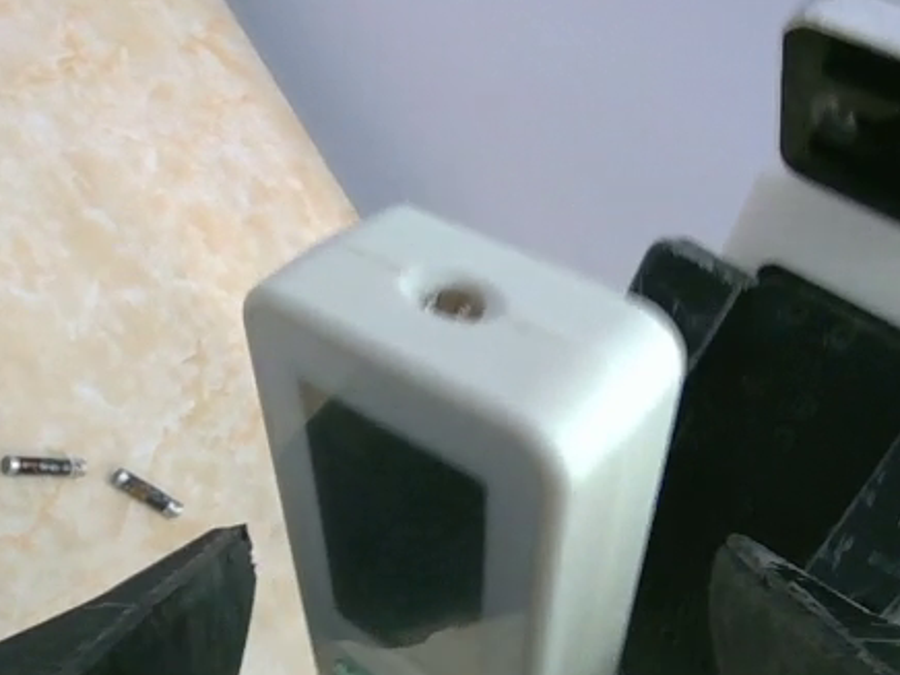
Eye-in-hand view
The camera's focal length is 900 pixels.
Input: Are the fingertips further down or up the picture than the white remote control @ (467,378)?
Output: down
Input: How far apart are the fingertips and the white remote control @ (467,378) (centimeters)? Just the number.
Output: 8.1
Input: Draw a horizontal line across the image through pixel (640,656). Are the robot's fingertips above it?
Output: yes
